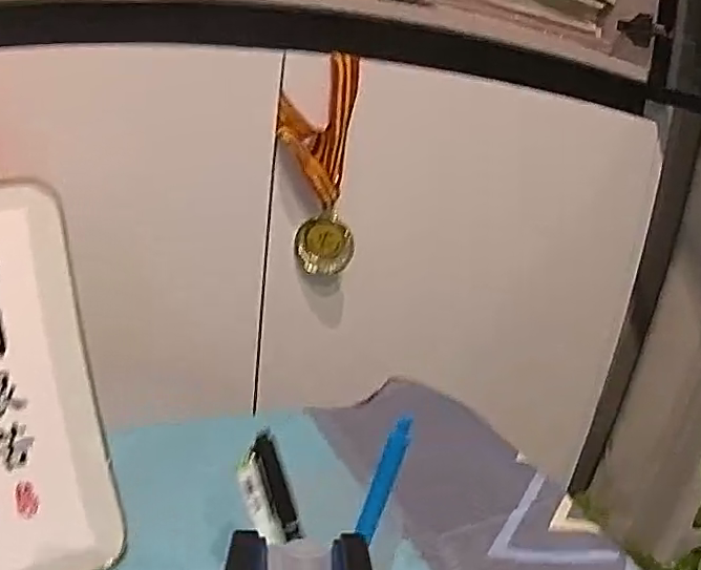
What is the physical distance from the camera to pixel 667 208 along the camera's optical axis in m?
0.85

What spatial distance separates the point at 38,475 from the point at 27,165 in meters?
0.34

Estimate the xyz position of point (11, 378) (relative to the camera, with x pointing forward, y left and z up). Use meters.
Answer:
(0.325, 0.192, -0.048)

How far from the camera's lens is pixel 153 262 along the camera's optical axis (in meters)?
0.64

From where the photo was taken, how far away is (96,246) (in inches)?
23.96

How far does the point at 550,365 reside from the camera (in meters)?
0.88

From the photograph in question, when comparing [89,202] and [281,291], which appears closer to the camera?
[89,202]

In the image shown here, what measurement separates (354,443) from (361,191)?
285 millimetres

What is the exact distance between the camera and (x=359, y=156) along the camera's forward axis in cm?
67.5

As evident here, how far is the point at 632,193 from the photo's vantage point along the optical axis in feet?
2.69

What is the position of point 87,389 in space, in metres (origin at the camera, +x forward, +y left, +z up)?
(0.355, 0.156, -0.059)

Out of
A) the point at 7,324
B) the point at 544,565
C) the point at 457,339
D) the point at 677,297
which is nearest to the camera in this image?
the point at 7,324

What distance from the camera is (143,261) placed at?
0.63m

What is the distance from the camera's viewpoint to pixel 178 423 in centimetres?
51.9

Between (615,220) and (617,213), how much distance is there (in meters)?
0.01

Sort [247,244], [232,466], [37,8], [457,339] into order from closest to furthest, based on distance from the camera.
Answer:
[232,466]
[37,8]
[247,244]
[457,339]

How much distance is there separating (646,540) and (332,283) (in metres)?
0.70

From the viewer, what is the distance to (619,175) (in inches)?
31.61

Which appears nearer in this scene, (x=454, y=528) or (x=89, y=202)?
(x=454, y=528)

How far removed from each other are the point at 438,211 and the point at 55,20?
457 mm

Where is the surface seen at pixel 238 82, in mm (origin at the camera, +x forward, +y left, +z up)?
(605, 106, 202)

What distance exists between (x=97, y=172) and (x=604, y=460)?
899 millimetres
